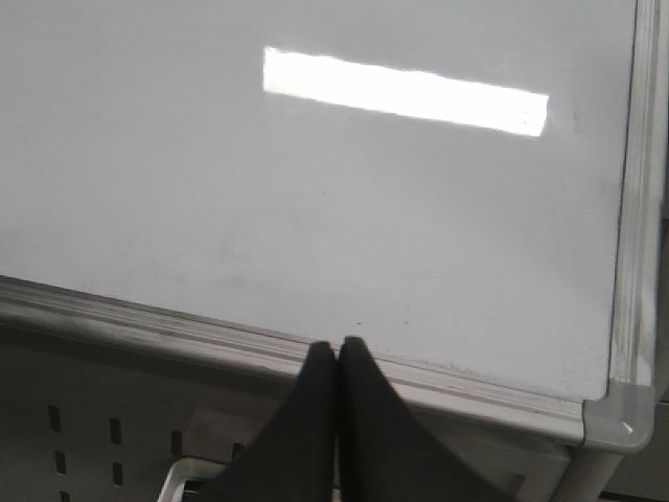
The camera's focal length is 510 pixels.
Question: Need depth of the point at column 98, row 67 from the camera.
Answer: 26.1cm

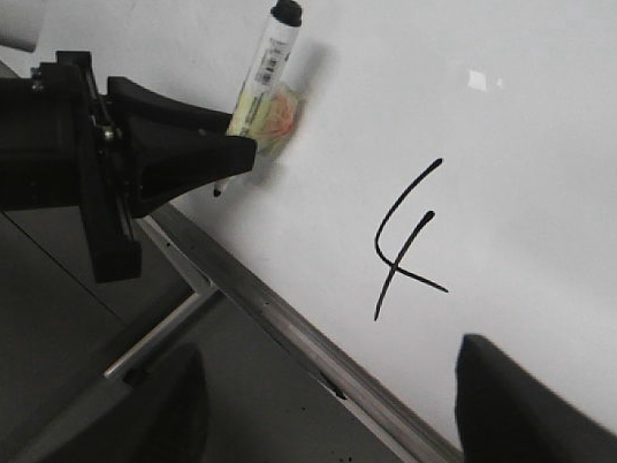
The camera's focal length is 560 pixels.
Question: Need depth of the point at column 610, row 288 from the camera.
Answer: 21.3cm

